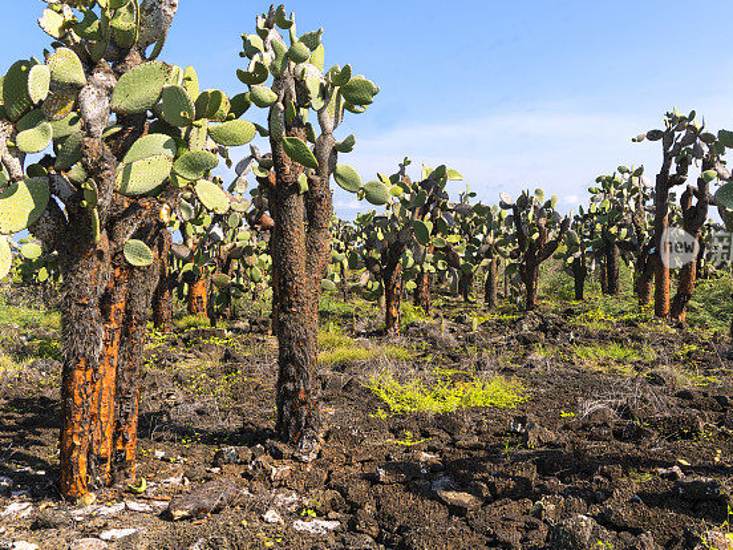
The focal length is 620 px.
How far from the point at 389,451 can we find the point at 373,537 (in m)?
1.31

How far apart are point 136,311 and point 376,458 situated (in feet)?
6.81

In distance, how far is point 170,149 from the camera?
3.91 metres

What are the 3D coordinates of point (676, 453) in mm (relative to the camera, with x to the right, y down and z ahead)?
(2450, 1413, 4756)

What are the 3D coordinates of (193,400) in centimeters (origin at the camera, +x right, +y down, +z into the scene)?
(-179, 130, 674)

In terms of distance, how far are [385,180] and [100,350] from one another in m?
7.48

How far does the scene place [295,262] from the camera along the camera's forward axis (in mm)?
5174

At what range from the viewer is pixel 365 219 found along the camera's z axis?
39.6 ft

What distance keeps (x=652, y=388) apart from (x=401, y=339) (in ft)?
15.1

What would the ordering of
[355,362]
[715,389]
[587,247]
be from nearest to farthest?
[715,389], [355,362], [587,247]

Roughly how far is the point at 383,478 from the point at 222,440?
173 cm

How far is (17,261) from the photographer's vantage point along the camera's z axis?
17750mm

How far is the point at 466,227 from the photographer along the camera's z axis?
1796 cm

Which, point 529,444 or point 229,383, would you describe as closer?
point 529,444

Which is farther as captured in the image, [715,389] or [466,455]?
[715,389]

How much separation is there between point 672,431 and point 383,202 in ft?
10.9

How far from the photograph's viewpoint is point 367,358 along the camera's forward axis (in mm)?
8659

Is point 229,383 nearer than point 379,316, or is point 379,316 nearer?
point 229,383

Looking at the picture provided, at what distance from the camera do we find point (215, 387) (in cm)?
744

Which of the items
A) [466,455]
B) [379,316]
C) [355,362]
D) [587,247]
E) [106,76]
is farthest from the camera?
[587,247]

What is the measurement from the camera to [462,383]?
24.1 ft

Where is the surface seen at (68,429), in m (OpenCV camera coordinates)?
(-1.83, 0.95, 4.06)

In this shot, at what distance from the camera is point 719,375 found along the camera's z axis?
774 centimetres
